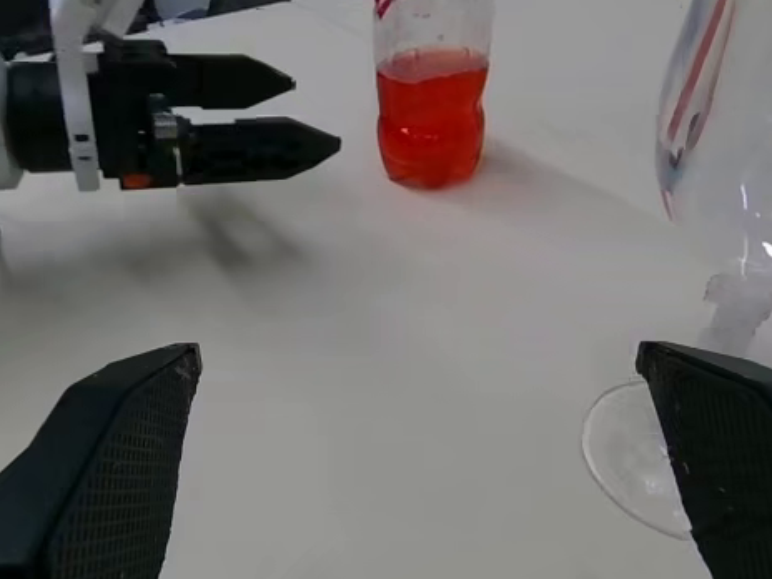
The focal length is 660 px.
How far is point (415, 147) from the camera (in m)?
0.35
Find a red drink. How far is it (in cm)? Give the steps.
Position in the image: (431, 125)
Edges: (433, 49), (433, 187)
Size in pixels = 187 − 49 = 138 px
True size ≈ 7.4 cm
Depth = focal length × true size / size in pixels = 660 × 7.4 / 138 = 35.4 cm
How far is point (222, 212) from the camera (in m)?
0.37
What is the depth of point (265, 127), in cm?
29.1
